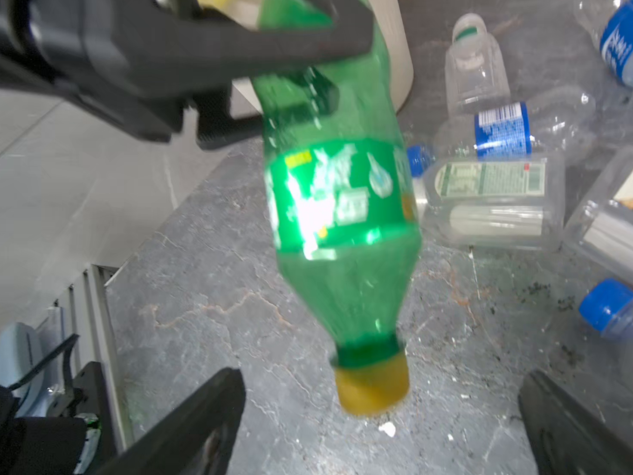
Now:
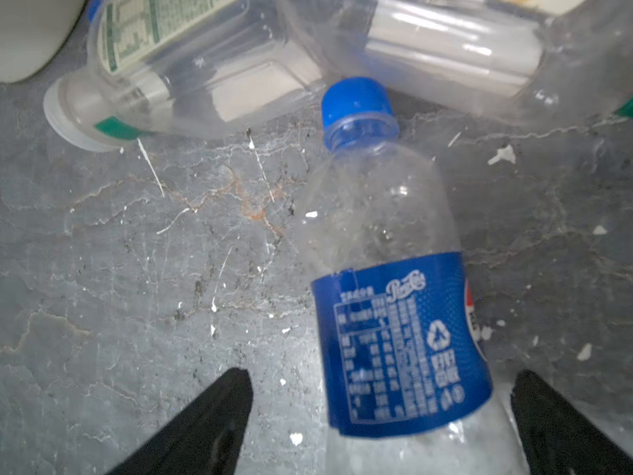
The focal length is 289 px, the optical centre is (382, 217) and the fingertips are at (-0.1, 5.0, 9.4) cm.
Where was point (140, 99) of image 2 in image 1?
[444, 213]
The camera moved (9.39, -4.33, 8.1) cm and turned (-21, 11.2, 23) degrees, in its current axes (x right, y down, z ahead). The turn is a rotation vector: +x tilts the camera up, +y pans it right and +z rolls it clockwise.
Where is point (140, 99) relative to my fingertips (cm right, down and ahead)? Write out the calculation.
Match in image 1: (444, 213)
Lens distortion: small
Corrected for the turn = (444, 213) rotated by (21, -11.2, -23) degrees = (361, 91)
Shift in x = 361 - 140 = 221 px
Pixels from centre = 361 - 382 = -21 px
Depth = (focal length * move right - pixels from centre * move ahead) / shift = (289 * 9.39 - (-21) * 8.1) / 221 = (2713.71 - (-170.1)) / 221 = 2883.81 / 221 = 13.0 cm
Right of the camera ≈ -10.8 cm
Down from the camera ≈ -5.0 cm
Offset = (right, down, depth) - fingertips = (-10.8, -5.0, 13.0) - (-0.1, 5.0, 9.4) = (-10.7, -10.0, 3.6) cm
Would the fingertips close on that exact spot? no
